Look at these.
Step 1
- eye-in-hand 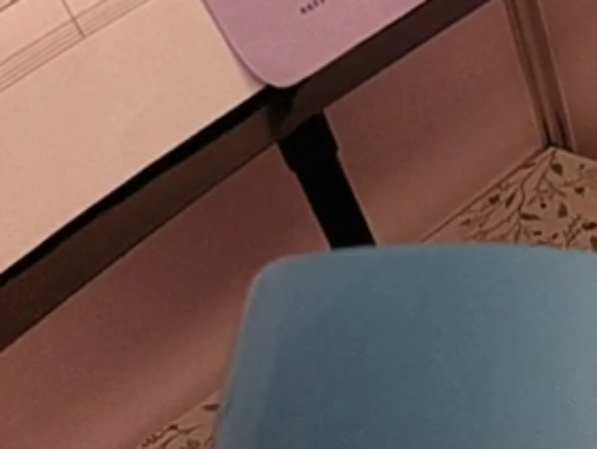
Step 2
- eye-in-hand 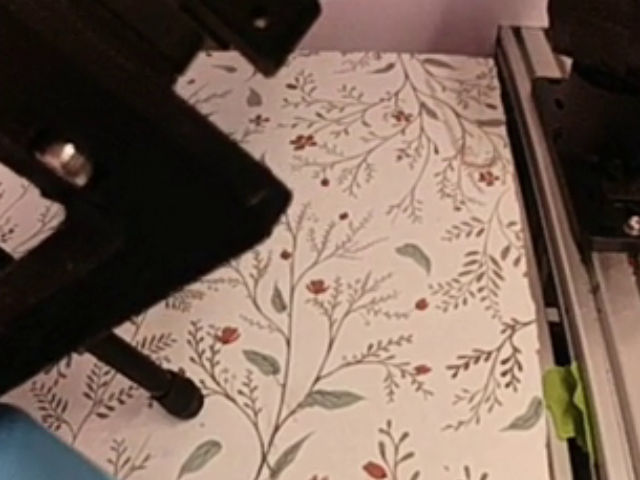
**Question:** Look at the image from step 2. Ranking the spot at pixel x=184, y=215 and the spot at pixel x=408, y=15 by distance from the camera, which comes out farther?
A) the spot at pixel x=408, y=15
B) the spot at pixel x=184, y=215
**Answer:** A

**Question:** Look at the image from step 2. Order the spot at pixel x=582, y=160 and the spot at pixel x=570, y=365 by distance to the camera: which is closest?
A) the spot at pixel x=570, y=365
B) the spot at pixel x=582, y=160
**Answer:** A

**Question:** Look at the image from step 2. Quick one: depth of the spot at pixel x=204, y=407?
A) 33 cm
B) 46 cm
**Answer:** A

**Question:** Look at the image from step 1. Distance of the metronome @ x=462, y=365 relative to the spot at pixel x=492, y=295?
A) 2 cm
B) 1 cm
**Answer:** B

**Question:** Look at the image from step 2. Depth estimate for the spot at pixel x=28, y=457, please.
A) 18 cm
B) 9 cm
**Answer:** B

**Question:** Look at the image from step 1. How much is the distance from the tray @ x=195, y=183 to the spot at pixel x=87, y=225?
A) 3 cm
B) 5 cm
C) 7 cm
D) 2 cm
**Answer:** A

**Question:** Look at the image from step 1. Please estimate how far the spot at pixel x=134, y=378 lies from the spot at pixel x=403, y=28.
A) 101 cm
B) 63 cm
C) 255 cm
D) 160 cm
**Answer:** B

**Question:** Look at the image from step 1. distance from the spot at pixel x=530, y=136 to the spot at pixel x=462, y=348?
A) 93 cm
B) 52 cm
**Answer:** A

